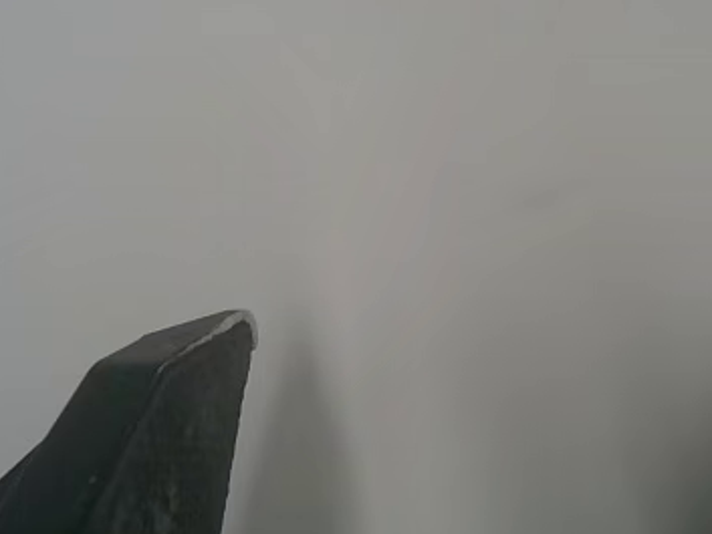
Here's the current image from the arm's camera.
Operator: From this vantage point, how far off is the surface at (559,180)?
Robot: 12 centimeters
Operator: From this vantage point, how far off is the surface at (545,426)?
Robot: 11 centimeters
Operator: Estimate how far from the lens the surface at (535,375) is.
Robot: 11 centimeters
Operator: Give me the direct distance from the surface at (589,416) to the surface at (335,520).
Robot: 4 centimeters
